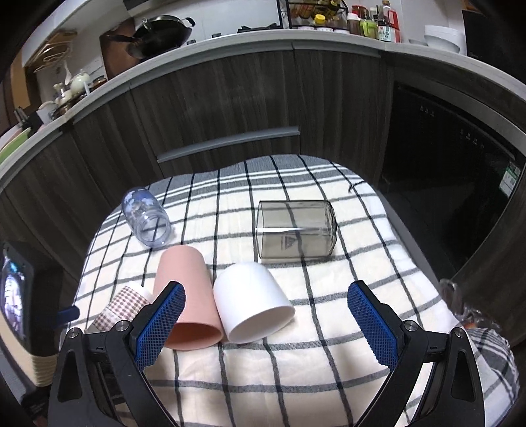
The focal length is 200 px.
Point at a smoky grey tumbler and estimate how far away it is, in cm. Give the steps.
Position in the image: (296, 230)
Edge pixels: (255, 231), (337, 230)
Size in pixels = sqrt((337 - 255)**2 + (231 - 230)**2) = 82 px
Actual size ~ 9.2 cm
Distance = focal length * actual size / size in pixels = 200 * 9.2 / 82 = 22.4 cm
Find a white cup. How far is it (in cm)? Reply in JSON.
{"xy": [253, 302], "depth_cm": 15.3}
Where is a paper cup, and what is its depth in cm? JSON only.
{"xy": [122, 305], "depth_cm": 16.5}
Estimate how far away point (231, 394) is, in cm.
14.4
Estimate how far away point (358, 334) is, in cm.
17.4
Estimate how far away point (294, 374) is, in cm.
15.5
